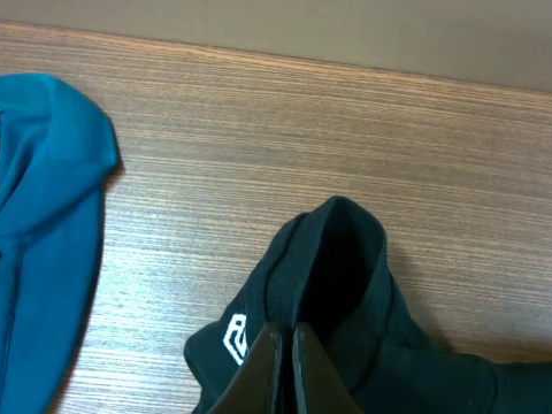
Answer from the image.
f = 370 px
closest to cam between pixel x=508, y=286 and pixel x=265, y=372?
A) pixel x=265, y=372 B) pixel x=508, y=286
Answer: A)
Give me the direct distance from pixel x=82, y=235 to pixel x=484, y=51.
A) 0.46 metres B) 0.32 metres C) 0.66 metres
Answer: B)
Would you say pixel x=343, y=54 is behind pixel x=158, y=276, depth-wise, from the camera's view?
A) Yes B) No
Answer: A)
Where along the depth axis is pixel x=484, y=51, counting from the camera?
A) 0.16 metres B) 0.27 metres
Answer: B)
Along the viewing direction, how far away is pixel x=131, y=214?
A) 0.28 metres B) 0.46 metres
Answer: A)
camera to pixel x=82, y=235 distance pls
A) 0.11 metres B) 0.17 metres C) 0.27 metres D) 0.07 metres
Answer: C)
